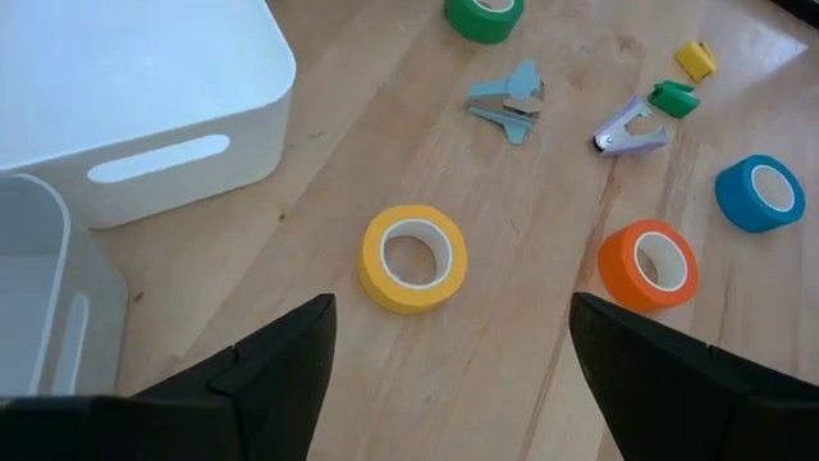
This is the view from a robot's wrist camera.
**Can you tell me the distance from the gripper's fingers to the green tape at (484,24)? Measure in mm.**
about 292 millimeters

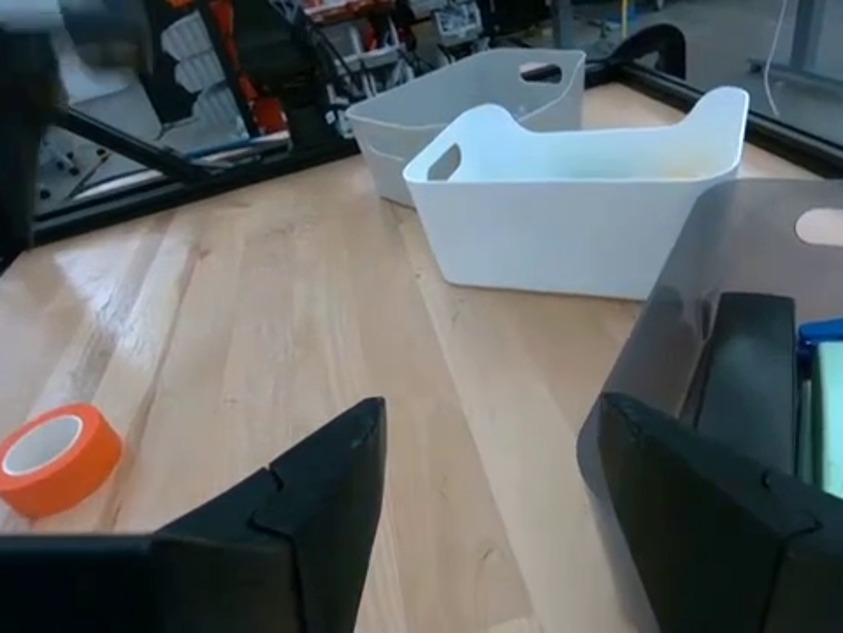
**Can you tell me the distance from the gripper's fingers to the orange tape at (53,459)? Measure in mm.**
about 293 millimeters

